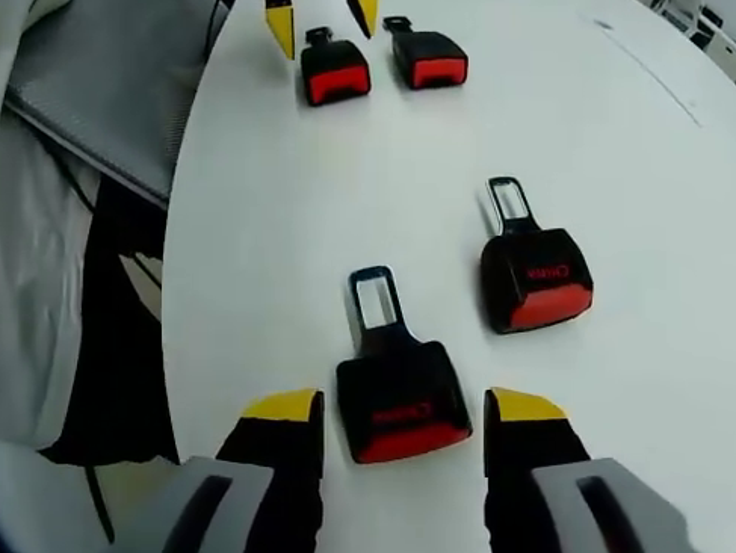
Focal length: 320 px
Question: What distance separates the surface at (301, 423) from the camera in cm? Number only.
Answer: 8.8

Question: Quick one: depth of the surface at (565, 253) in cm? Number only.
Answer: 13.8

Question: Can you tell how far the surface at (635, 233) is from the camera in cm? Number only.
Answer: 17.0

